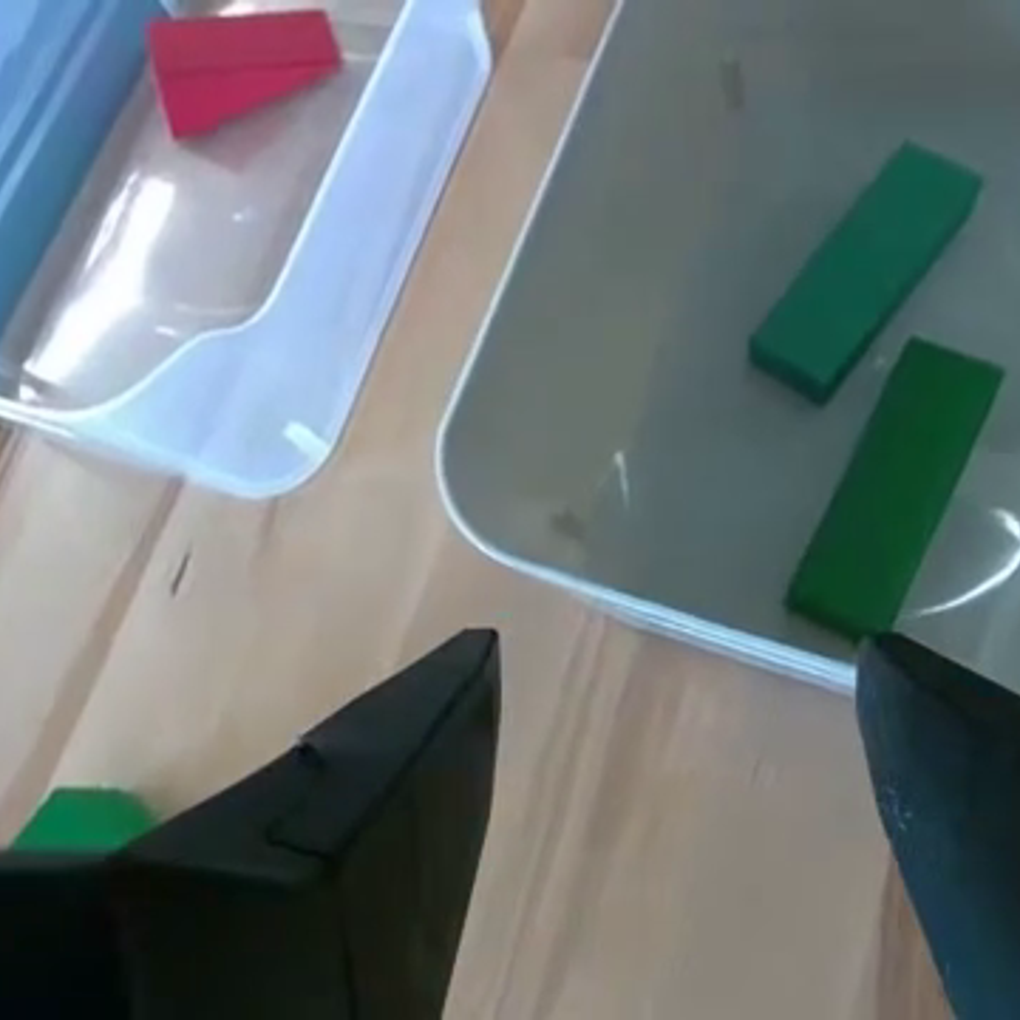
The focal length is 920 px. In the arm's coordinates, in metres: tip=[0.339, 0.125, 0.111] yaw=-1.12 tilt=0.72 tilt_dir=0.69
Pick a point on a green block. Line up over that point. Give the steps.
Green block: at (891, 239)
Where the gripper would land: (761, 766)
Offset right in the picture ≈ 0.043 m
Offset up in the picture ≈ 0.133 m
Picture right, in the arm's axes = (cos(yaw), sin(yaw)) = (cos(-1.12), sin(-1.12)) = (0.436, -0.900)
Picture up, in the arm's axes = (-sin(yaw), cos(yaw)) = (0.900, 0.436)
Move = offset right · picture right + offset up · picture up = 0.043 · (0.436, -0.900) + 0.133 · (0.900, 0.436) = (0.138, 0.019) m
New position = tip + move = (0.339, 0.125) + (0.138, 0.019) = (0.477, 0.144) m
Distance to move = √(0.138² + 0.019²) = 0.139 m
Lined up before the move (within 0.02 m)? 0.139 ≥ 0.02, so no
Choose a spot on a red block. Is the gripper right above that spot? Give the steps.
Red block: at (228, 60)
Where the gripper would land: (761, 766)
Offset right in the picture ≈ -0.164 m
Offset up in the picture ≈ 0.234 m
Picture right, in the arm's axes = (cos(yaw), sin(yaw)) = (cos(-1.12), sin(-1.12)) = (0.436, -0.900)
Picture up, in the arm's axes = (-sin(yaw), cos(yaw)) = (0.900, 0.436)
Move = offset right · picture right + offset up · picture up = -0.164 · (0.436, -0.900) + 0.234 · (0.900, 0.436) = (0.139, 0.250) m
New position = tip + move = (0.339, 0.125) + (0.139, 0.250) = (0.478, 0.375) m
Distance to move = √(0.139² + 0.250²) = 0.286 m
Lined up (within 0.02 m)? 0.286 ≥ 0.02, so no
